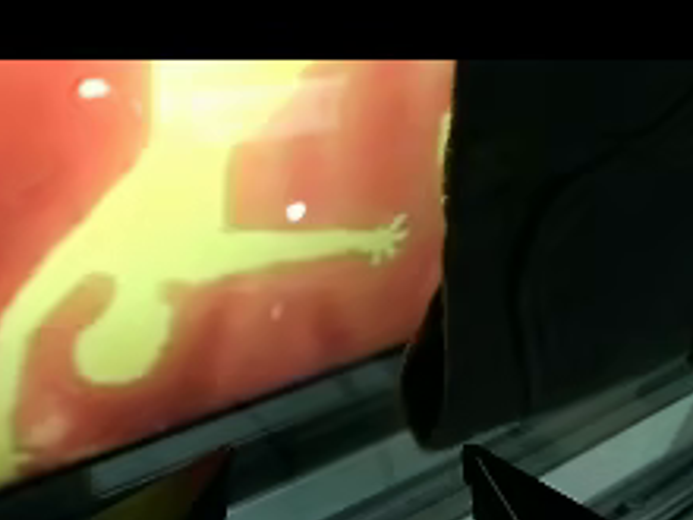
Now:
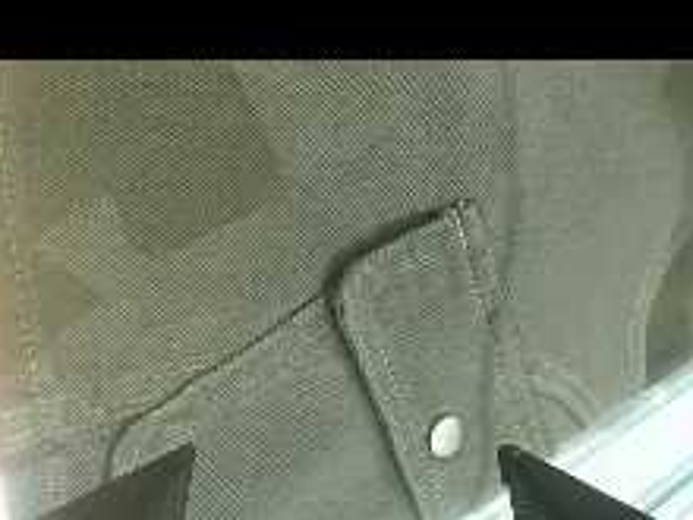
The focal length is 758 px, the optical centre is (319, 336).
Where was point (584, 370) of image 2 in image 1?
out of view
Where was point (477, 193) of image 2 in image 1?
out of view
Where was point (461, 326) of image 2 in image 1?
out of view
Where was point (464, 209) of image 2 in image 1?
out of view
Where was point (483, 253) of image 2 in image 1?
out of view
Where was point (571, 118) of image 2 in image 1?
out of view
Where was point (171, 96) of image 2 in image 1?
out of view
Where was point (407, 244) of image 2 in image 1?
out of view
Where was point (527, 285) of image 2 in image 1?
out of view
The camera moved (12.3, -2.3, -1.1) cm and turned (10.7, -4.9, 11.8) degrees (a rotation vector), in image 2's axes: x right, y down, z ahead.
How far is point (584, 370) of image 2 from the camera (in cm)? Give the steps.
In image 1: out of view, so can't triangulate
Estimated depth ≈ 36.0 cm
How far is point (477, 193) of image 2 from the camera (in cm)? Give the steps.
In image 1: out of view, so can't triangulate
Estimated depth ≈ 28.9 cm
